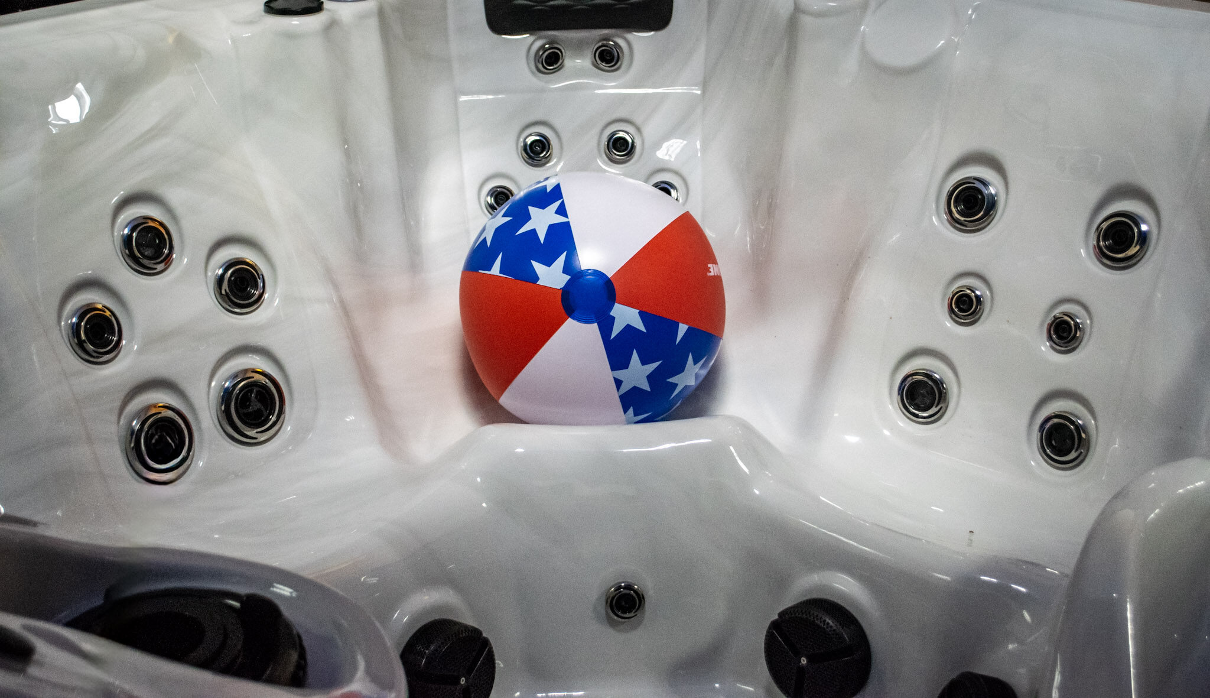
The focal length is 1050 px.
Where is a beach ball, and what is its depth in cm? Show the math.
Location: (592, 301)
Opposite edges: (459, 299), (722, 304)
Size in pixels = √((722 - 459)² + (304 - 299)²) = 263 px
Real size ≈ 34.0 cm
Distance from the camera = focal length · real size / size in pixels = 1050 · 34.0 / 263 = 135.7 cm
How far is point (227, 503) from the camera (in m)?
1.26
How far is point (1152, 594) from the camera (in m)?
0.84
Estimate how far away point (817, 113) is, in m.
1.62
